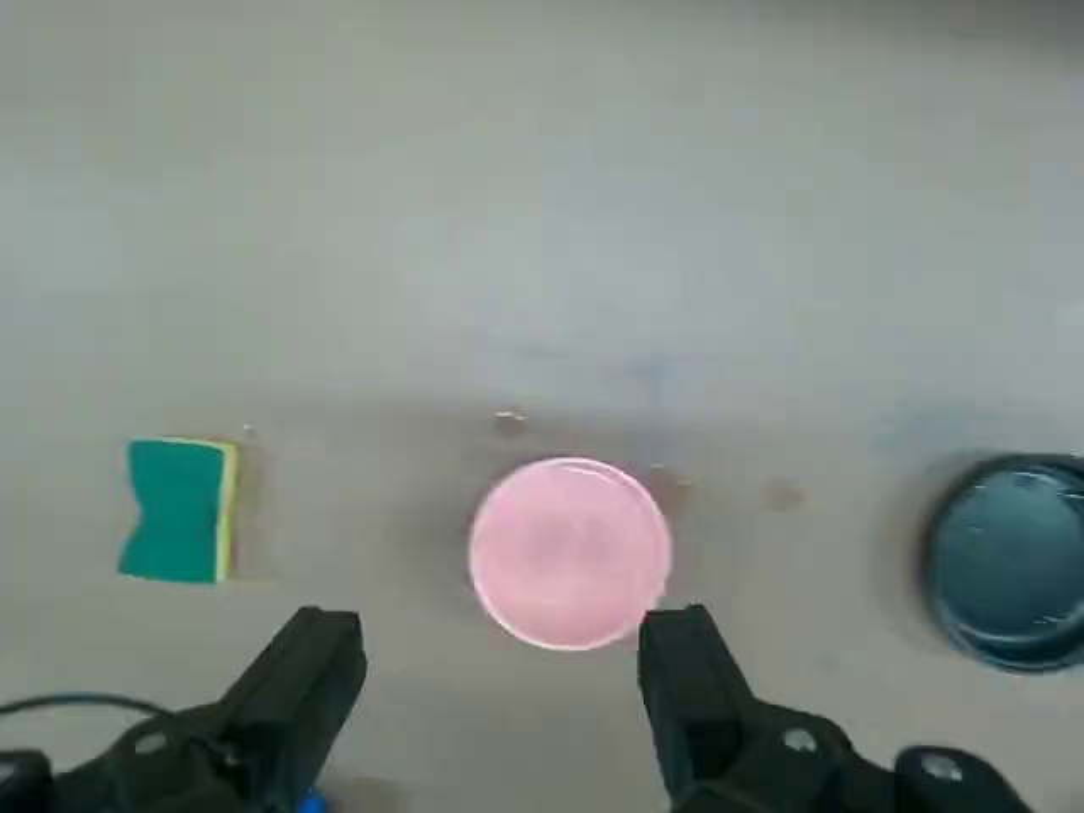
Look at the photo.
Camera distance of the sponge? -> 47 centimetres
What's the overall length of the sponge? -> 11 centimetres
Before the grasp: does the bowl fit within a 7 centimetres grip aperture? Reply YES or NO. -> NO
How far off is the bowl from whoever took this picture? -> 48 centimetres
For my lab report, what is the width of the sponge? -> 7 centimetres
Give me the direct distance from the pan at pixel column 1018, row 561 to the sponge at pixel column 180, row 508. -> 63 centimetres
